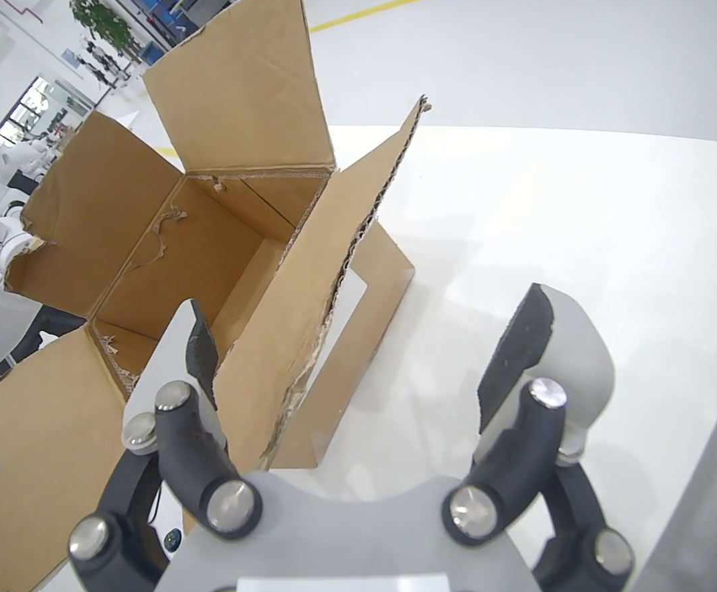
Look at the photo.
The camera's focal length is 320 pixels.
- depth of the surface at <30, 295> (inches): 13.5
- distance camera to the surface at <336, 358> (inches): 11.4
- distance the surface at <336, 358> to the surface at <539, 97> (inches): 52.2
